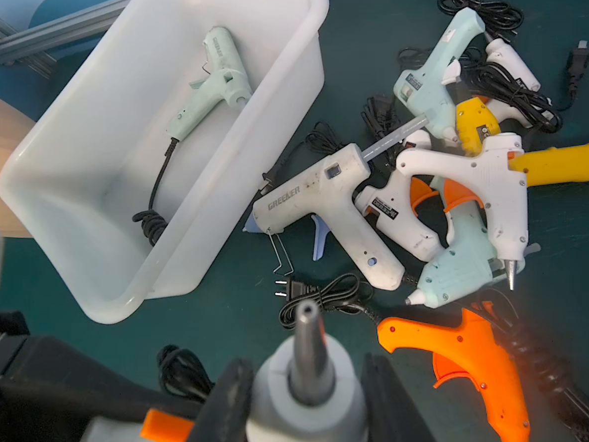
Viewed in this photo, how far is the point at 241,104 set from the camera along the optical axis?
470 mm

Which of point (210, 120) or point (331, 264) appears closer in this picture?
point (331, 264)

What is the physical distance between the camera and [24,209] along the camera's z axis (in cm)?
40.2

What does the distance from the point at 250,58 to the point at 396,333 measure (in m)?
0.417

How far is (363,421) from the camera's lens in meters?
0.072

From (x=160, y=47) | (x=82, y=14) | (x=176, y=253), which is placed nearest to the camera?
(x=176, y=253)

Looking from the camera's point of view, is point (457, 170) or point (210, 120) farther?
point (210, 120)

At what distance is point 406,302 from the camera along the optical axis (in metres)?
0.347

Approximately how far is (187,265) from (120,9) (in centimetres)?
48.1

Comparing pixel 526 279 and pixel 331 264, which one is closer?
pixel 526 279

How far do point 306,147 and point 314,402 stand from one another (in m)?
0.390

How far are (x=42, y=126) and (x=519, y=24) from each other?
62.1cm

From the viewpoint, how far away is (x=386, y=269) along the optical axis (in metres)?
0.342

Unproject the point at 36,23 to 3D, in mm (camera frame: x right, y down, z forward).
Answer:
(-520, -372, 644)

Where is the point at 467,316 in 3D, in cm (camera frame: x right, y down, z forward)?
(15.7, 7.9, 31.3)

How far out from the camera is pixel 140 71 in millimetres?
492

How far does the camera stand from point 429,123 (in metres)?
0.365

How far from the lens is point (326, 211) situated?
36.6 cm

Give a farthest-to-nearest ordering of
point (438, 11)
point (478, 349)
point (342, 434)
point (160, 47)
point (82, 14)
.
point (82, 14) > point (160, 47) > point (438, 11) > point (478, 349) > point (342, 434)

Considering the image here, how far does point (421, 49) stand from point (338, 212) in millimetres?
240

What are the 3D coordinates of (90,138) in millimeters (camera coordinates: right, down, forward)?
(-302, -115, 488)

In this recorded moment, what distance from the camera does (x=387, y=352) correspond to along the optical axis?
1.132 feet

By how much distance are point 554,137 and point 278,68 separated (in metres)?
0.295
